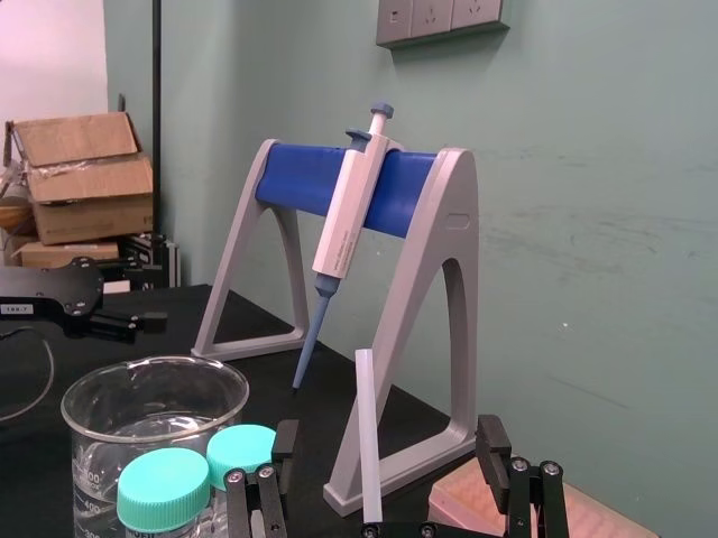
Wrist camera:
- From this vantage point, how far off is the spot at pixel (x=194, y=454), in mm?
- 188 millimetres
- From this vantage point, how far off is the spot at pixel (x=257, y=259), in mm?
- 1282 millimetres
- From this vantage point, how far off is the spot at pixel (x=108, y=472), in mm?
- 203 millimetres
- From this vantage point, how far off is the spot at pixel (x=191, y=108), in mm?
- 1518 millimetres
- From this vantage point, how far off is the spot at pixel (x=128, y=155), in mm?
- 1638 millimetres
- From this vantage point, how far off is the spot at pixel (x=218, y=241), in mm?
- 1459 millimetres
